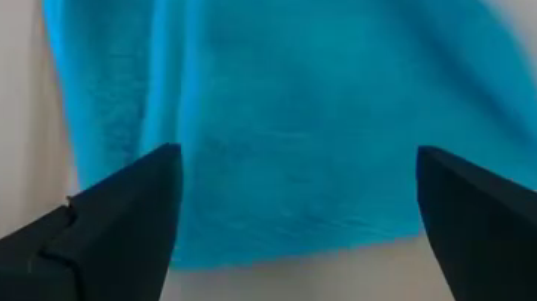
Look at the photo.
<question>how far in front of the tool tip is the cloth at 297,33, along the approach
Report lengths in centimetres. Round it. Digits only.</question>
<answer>6</answer>
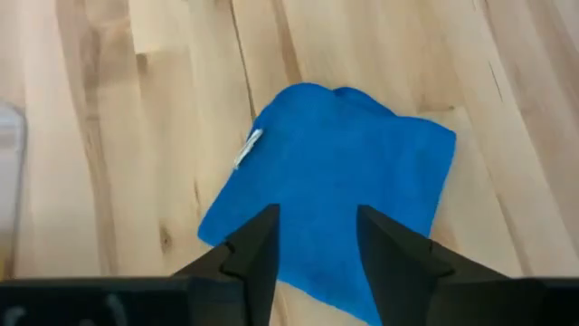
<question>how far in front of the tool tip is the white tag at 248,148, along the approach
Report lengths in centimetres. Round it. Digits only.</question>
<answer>12</answer>
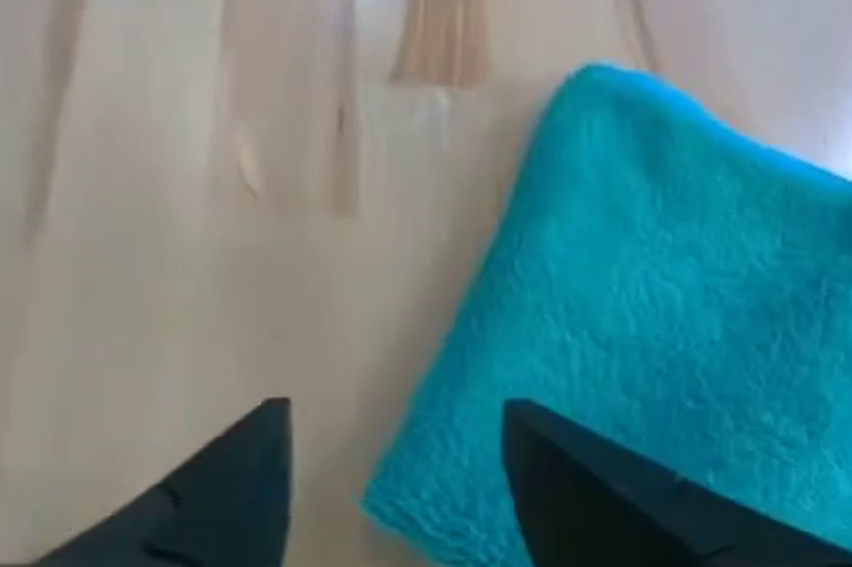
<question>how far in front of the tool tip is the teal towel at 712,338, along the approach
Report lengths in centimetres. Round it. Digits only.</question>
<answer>6</answer>
